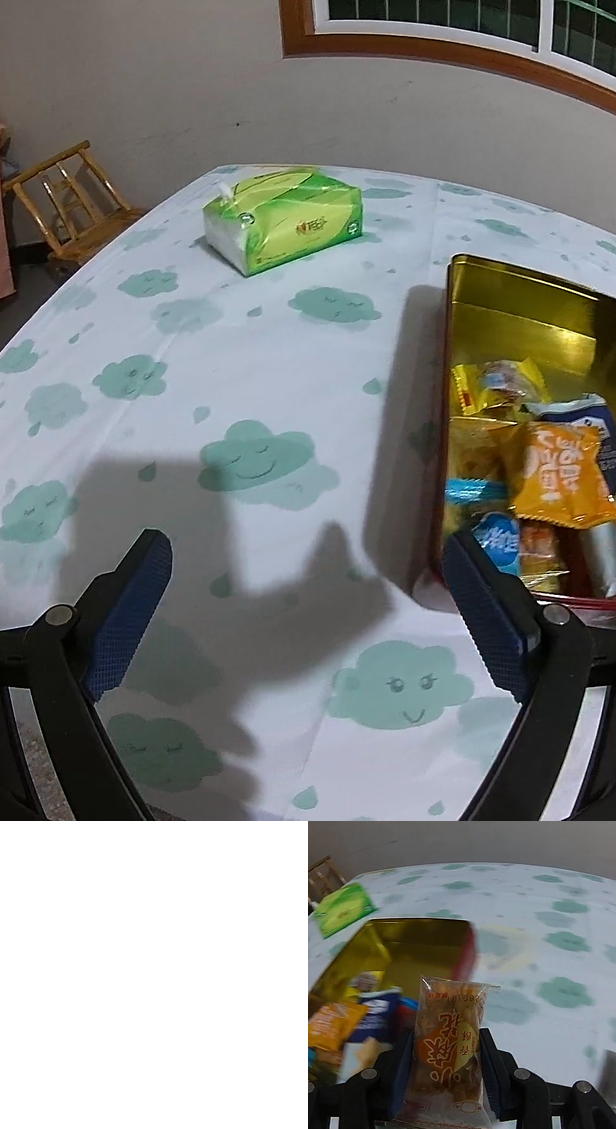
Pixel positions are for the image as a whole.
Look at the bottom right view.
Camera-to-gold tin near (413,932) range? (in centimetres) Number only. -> 29.2
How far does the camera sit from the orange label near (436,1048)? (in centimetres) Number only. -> 10.0
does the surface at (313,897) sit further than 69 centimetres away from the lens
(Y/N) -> Y
